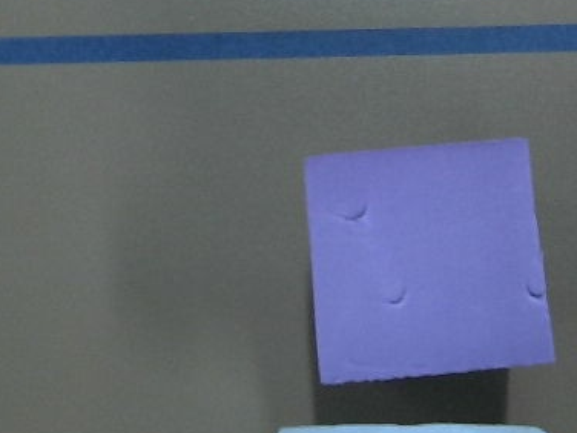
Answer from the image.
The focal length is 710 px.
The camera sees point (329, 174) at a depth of 19.0 cm.
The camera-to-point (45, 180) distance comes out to 26.2 cm.
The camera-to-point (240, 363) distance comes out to 24.8 cm.
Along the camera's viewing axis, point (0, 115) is 26.6 cm out.
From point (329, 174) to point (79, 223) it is 11.0 cm.
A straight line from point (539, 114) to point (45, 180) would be 17.8 cm long.
